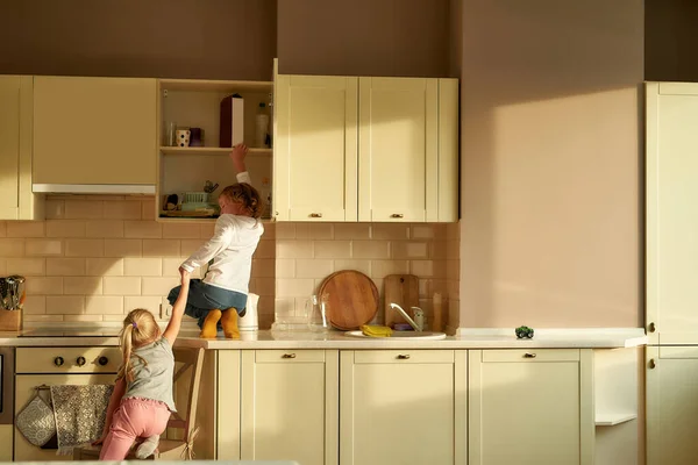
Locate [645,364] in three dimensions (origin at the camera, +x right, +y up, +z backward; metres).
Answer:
(1.49, -0.67, -4.82)

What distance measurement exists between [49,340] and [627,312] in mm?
2897

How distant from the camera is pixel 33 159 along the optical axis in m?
4.91

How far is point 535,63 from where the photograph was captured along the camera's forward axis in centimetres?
490

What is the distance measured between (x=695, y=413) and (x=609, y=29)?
2.00 metres

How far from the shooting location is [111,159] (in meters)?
4.94

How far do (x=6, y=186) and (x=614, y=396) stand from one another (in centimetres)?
327

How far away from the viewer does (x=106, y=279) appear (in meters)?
5.25

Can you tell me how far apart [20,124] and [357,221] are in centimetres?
180

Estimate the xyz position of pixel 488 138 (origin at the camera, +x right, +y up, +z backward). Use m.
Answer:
(0.71, 0.48, -4.88)

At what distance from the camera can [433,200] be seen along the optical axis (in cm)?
492

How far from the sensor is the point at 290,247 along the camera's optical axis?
17.0 feet

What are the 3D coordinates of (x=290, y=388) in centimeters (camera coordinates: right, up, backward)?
(-28, -75, -458)

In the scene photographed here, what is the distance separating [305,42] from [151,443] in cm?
228

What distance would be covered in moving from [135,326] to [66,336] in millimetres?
755

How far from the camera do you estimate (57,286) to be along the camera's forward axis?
5238mm

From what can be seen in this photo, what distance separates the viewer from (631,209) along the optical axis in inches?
193

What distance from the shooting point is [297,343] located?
4547 millimetres
